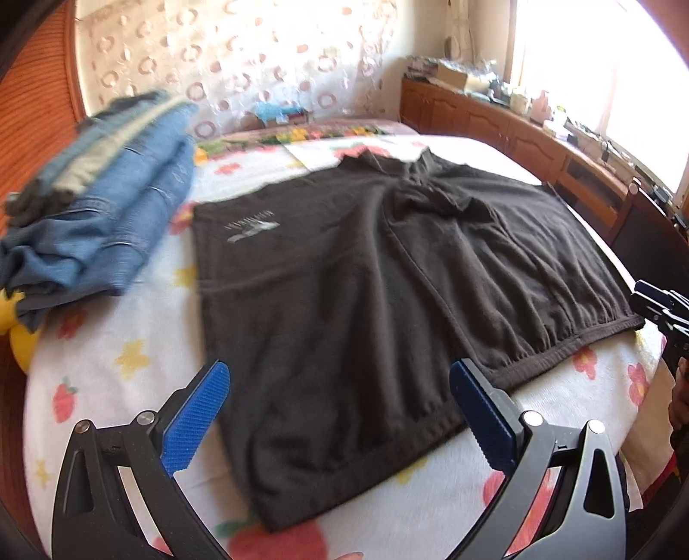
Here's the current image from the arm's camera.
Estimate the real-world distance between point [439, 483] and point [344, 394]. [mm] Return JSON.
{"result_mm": 67}
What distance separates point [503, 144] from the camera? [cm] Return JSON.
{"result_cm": 112.3}
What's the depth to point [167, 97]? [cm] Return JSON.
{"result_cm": 21.0}
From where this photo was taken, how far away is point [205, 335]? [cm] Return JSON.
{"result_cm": 14.3}
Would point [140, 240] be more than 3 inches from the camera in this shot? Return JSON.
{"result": true}
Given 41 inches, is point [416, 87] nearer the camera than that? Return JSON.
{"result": false}
